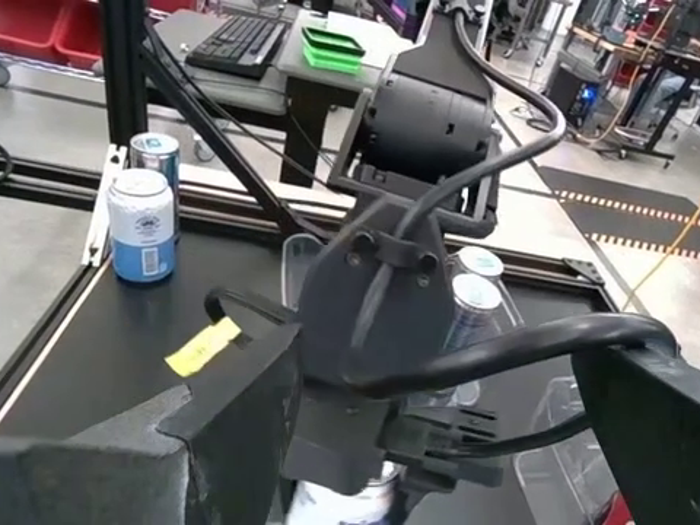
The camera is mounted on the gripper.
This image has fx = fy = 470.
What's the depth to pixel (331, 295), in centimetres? 18.2
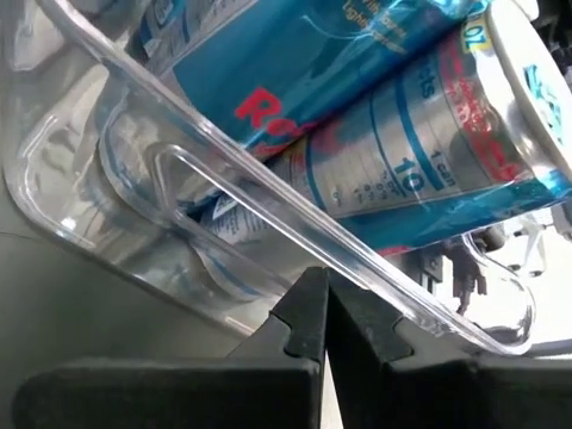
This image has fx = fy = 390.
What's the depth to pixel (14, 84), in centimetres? 15.0
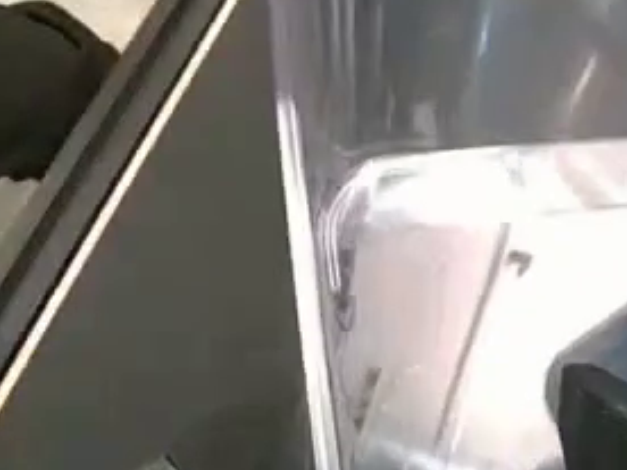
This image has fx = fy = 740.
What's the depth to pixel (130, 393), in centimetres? 21.1
